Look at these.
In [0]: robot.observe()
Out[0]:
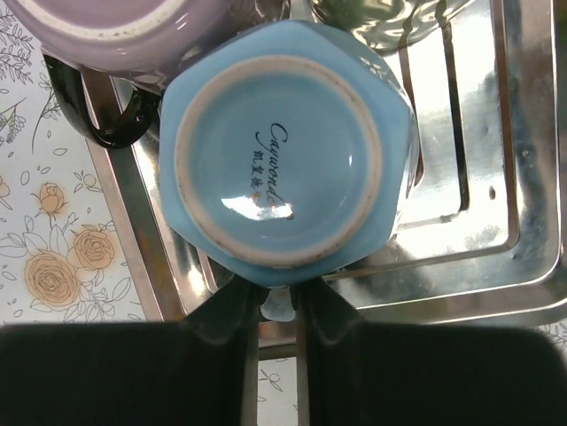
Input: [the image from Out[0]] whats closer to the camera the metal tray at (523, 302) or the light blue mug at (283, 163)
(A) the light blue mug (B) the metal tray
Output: A
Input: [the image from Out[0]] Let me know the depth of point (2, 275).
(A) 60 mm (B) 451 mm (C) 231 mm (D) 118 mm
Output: C
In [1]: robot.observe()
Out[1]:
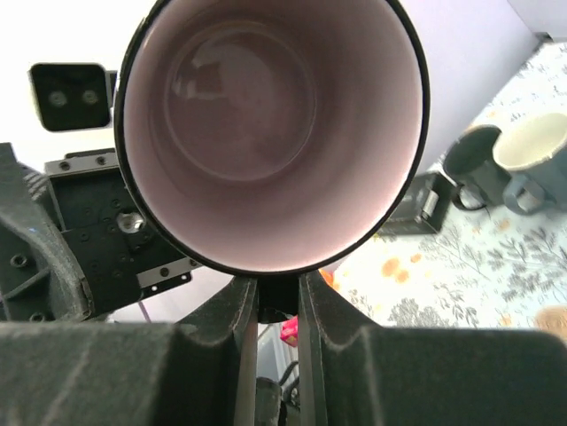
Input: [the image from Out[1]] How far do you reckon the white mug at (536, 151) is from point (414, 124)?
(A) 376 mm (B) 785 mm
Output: A
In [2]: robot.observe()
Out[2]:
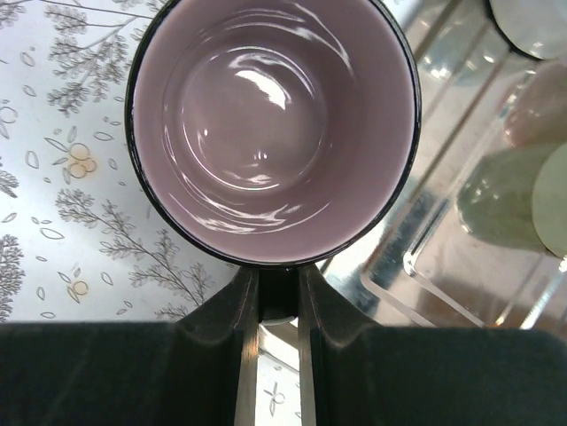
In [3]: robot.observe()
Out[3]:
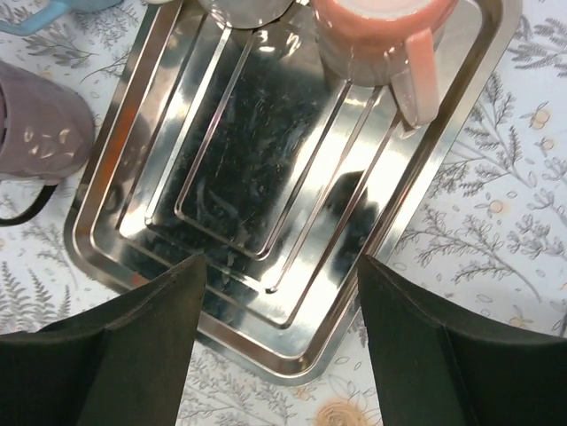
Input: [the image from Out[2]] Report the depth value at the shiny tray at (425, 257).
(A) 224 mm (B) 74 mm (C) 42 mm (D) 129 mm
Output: A
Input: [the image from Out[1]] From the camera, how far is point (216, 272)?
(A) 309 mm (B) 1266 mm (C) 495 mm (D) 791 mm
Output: D
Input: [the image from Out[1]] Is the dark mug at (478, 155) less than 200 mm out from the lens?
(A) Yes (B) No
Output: B
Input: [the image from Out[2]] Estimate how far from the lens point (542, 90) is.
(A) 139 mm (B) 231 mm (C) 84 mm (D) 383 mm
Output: B
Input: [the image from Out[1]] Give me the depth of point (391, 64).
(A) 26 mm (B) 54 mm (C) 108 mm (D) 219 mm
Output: C
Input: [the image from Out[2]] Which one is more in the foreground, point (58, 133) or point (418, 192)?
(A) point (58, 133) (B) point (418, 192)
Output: A
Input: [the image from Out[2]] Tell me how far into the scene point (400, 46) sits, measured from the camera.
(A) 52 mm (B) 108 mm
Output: B
